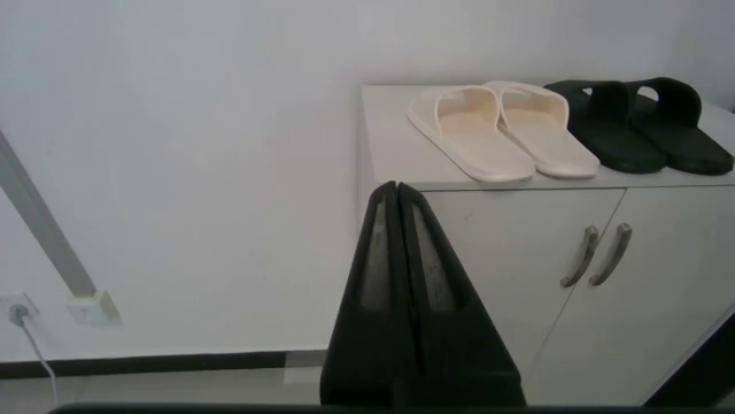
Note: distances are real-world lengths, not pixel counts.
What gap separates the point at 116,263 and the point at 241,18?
1.550ft

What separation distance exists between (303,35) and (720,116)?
1.794 feet

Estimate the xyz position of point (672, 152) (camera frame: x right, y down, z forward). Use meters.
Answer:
(0.290, -0.057, 0.342)

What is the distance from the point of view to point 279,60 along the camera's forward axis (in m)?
0.48

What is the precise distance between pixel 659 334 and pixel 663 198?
249mm

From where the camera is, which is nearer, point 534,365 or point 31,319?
point 534,365

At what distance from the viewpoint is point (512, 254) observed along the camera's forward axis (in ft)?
1.20

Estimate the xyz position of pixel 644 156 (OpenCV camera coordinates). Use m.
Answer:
(0.260, -0.051, 0.337)

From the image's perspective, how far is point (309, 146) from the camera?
0.55m

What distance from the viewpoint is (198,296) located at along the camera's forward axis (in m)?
0.70

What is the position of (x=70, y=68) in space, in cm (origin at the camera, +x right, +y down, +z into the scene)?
(-37.2, -18.3, 46.4)

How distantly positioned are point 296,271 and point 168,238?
226mm

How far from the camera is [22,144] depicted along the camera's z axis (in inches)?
20.13

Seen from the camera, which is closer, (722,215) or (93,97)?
(722,215)

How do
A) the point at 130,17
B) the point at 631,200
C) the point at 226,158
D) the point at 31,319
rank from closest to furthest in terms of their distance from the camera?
the point at 631,200 → the point at 130,17 → the point at 226,158 → the point at 31,319

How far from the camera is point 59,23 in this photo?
0.44 metres

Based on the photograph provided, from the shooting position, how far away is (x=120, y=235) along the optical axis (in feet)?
2.00

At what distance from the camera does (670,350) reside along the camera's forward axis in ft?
1.67

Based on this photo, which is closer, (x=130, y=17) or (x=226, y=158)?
(x=130, y=17)

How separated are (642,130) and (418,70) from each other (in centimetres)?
27.4

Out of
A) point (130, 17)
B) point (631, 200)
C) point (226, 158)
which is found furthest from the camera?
point (226, 158)

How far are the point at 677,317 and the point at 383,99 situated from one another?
0.47m

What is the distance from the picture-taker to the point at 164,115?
1.661 ft
